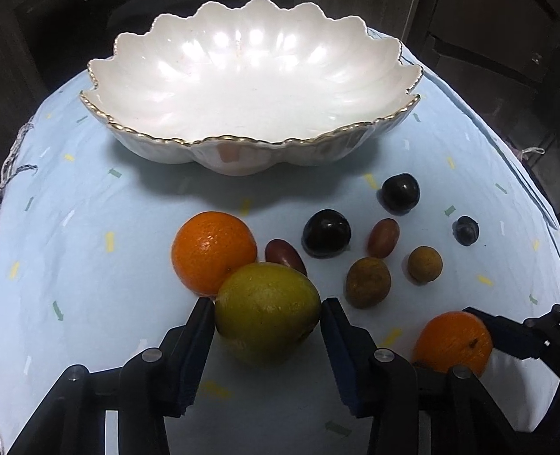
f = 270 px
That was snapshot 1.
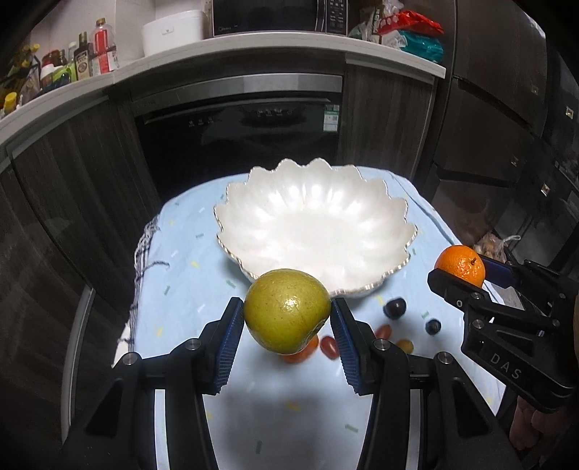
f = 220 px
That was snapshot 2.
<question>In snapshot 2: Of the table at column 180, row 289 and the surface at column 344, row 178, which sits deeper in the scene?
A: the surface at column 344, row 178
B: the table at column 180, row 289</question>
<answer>A</answer>
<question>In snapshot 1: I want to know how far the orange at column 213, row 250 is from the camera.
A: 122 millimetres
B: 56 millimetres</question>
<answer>A</answer>
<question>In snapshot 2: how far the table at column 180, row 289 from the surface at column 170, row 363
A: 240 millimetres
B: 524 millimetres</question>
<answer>A</answer>
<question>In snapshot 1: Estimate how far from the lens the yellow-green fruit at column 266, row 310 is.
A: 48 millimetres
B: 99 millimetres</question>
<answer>B</answer>
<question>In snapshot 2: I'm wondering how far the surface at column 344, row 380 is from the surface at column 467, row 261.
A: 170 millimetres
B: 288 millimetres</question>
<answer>A</answer>
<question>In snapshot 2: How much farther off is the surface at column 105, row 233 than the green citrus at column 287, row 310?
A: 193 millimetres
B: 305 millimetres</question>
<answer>B</answer>
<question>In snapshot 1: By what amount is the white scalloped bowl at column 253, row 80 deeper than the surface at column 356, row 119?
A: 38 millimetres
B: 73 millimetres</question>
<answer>A</answer>
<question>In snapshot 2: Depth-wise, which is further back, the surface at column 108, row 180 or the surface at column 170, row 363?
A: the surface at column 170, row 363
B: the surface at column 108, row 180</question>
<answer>B</answer>
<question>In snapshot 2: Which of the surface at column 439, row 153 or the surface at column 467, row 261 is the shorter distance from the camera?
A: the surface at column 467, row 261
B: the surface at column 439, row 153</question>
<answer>A</answer>
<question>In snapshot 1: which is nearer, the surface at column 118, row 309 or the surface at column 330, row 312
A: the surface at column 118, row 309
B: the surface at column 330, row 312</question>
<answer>B</answer>
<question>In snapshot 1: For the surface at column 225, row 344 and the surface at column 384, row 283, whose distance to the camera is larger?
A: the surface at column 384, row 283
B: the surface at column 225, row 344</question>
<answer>A</answer>
